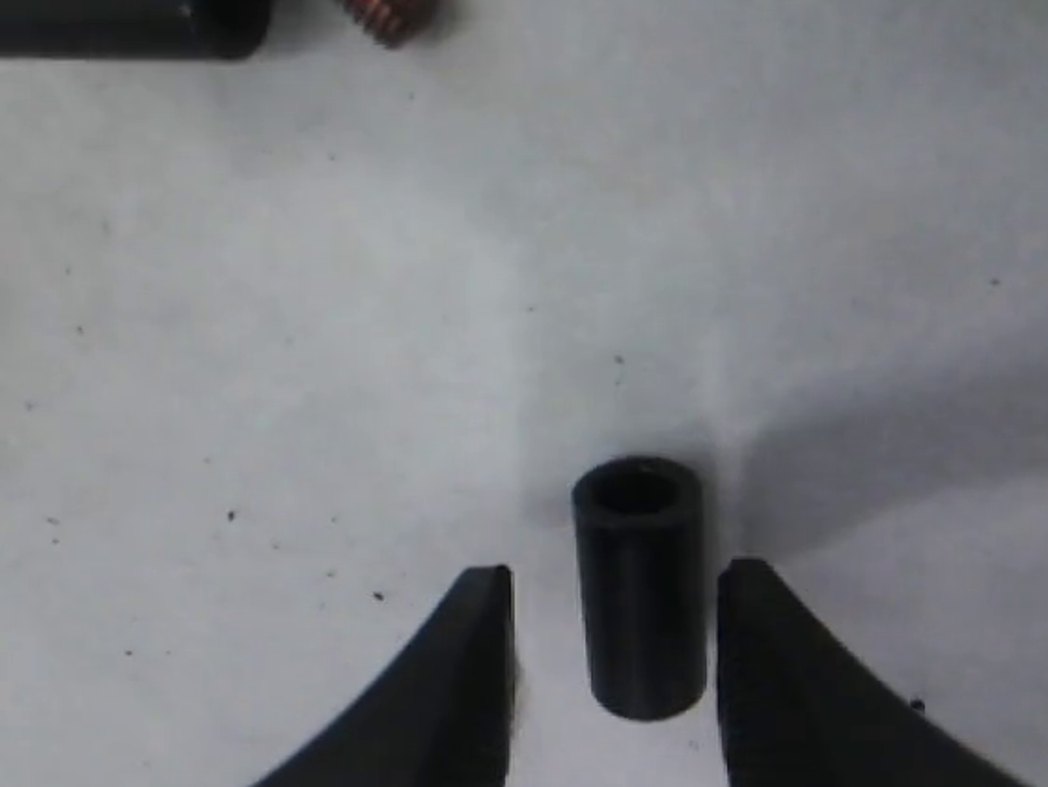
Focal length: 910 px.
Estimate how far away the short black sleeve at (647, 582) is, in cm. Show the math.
Real span ≈ 3.8 cm
Edge pixels: (635, 455), (661, 718)
Apparent span = √((661 - 635)² + (718 - 455)²) = 264 px
Distance = focal length × real span / apparent span = 910 × 3.8 / 264 = 13.1 cm
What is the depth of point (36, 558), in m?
0.17
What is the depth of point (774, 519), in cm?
13.4
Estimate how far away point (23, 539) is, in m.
0.16
